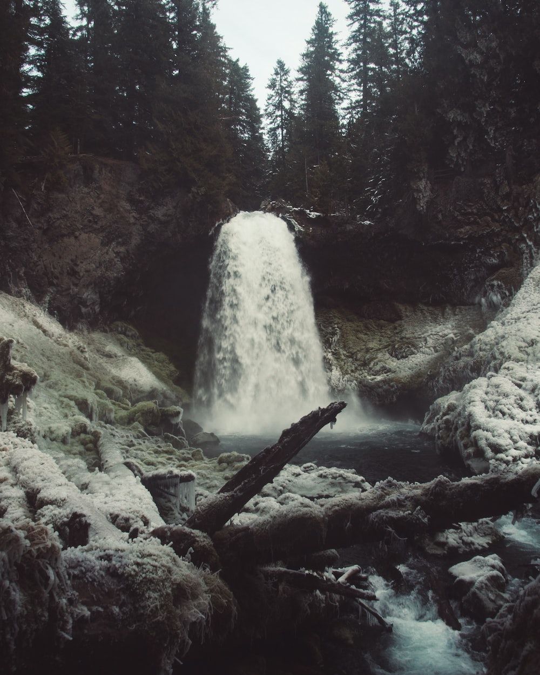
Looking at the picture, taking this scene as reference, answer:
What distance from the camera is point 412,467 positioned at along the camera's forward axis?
11711 mm

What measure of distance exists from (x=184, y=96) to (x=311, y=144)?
1106 centimetres

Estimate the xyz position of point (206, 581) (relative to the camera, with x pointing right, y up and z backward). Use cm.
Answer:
(-54, -207, -363)

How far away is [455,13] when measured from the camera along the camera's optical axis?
21.1m

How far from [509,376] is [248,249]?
13.5 m

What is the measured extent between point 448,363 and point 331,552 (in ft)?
49.3

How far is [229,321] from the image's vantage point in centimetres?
2125

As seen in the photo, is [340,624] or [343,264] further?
[343,264]

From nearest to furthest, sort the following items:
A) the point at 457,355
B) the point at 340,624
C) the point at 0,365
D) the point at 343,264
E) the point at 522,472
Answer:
1. the point at 522,472
2. the point at 340,624
3. the point at 0,365
4. the point at 457,355
5. the point at 343,264

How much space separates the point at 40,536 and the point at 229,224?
818 inches

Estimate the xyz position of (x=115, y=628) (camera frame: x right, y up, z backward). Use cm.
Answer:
(-97, -183, -270)

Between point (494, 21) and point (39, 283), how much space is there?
78.4 ft

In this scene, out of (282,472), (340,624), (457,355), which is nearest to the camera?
(340,624)

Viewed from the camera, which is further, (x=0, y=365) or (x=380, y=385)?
(x=380, y=385)

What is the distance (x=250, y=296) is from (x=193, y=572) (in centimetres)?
1836

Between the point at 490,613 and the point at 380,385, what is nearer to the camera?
the point at 490,613

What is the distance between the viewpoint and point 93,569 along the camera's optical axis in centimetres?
290

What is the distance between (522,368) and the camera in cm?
1311

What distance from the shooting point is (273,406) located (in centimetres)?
2053

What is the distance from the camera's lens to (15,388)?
25.8ft

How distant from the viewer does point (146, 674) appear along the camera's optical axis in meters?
2.75

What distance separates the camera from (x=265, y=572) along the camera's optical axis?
4.38m

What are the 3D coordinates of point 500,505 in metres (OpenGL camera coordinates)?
(2.05, -1.49, -3.81)
